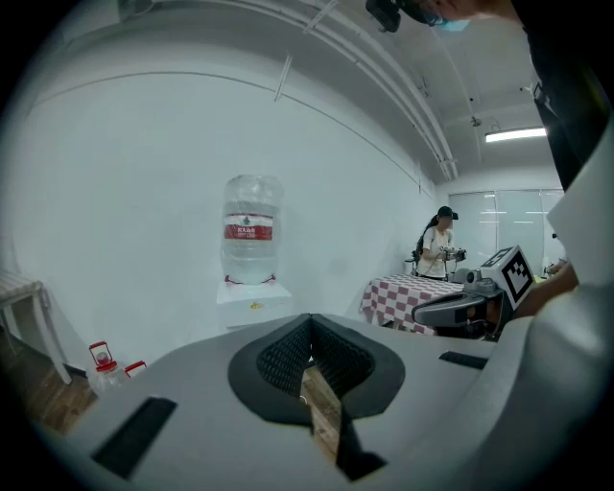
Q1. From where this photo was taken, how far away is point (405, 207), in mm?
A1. The camera is 1650 millimetres from point (405, 207).

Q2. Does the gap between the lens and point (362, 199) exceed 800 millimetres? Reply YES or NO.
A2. YES.

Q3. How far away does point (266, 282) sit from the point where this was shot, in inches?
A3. 23.5 inches or so.

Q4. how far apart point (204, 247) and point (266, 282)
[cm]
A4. They're about 33.8 centimetres apart.

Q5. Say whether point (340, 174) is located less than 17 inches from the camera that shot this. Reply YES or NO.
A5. NO.

